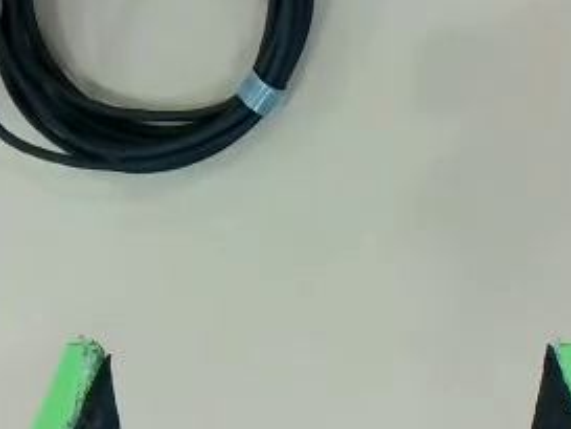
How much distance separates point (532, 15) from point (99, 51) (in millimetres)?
169

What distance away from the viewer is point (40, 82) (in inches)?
11.21

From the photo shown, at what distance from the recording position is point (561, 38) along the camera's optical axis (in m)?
0.276

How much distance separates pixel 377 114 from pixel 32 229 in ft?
0.504

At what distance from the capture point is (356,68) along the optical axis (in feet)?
0.939

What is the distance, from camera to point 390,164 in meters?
0.296

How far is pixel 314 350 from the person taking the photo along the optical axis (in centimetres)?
32.2

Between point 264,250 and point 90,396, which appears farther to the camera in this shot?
point 264,250

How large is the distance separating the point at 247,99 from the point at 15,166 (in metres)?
0.108

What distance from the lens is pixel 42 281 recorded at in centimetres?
32.4

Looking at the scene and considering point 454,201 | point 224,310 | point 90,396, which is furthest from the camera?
point 224,310

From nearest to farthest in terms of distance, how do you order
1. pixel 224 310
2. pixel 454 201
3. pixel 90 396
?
pixel 90 396
pixel 454 201
pixel 224 310

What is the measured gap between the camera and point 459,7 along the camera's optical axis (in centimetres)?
27.6

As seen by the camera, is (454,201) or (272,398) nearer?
(454,201)

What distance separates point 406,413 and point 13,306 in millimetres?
182

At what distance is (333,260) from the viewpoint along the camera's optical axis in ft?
1.015

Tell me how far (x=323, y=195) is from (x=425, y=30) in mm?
76

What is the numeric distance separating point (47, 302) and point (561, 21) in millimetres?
246

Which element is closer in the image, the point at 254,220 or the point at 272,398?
the point at 254,220

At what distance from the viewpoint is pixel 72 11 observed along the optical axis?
0.289 m

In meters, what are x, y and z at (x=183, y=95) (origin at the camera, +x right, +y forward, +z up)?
(-0.040, 0.295, 0.046)

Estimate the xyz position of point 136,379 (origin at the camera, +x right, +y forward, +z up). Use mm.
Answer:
(-66, 334, -74)

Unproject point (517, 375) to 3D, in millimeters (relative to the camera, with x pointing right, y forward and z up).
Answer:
(101, 318, -71)
